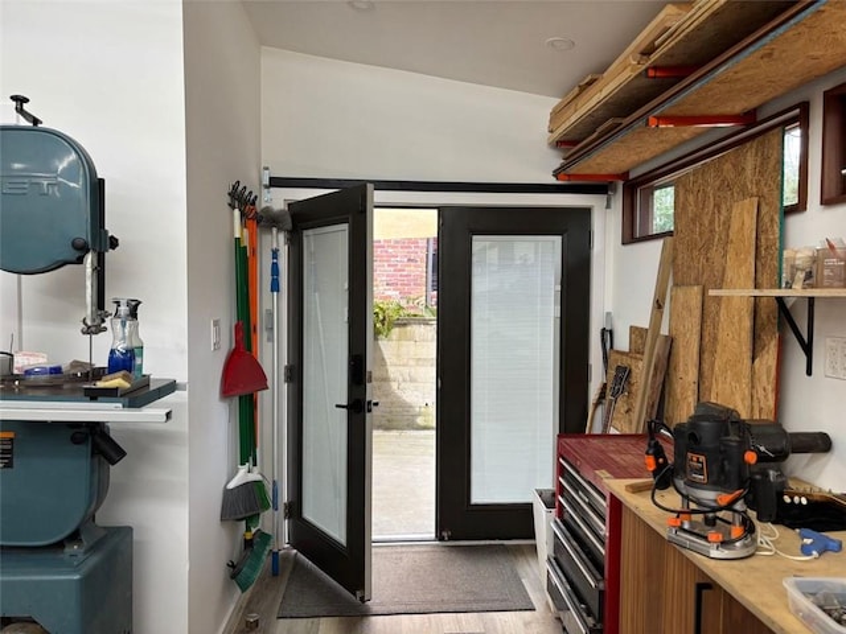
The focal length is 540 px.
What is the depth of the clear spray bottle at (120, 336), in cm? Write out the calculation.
Edge pixels: (124, 299), (120, 372)
Actual span ≈ 21.8 cm
Span in pixels = √((124 - 120)² + (372 - 299)²) = 73 px
Distance = focal length × actual span / span in pixels = 540 × 21.8 / 73 = 161.3 cm
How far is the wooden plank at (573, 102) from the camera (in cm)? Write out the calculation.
Edge pixels: (547, 127), (606, 73)
Actual span ≈ 41.0 cm
Span in pixels = √((606 - 547)² + (127 - 73)²) = 80 px
Distance = focal length × actual span / span in pixels = 540 × 41.0 / 80 = 276.8 cm
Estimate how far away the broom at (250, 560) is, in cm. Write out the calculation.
Edge pixels: (271, 535), (234, 582)
Actual span ≈ 27.5 cm
Span in pixels = √((271 - 234)² + (582 - 535)²) = 60 px
Distance = focal length × actual span / span in pixels = 540 × 27.5 / 60 = 247.5 cm
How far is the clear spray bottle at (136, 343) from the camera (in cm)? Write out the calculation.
Edge pixels: (134, 298), (138, 377)
Actual span ≈ 23.8 cm
Span in pixels = √((138 - 134)² + (377 - 298)²) = 79 px
Distance = focal length × actual span / span in pixels = 540 × 23.8 / 79 = 162.7 cm
